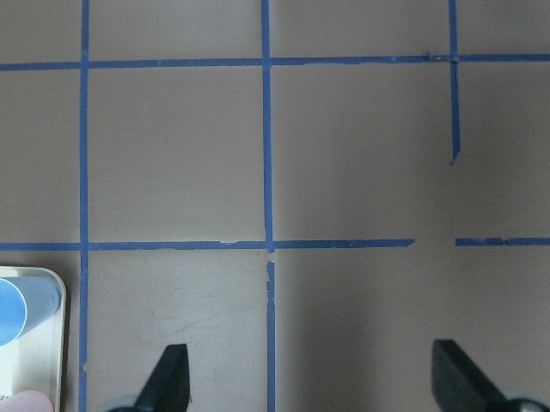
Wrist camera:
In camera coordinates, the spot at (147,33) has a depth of 52.5 cm.
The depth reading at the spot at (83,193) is 51.8 cm.
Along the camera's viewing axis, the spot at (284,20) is 52.5 cm out.
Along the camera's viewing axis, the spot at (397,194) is 51.3 cm out.
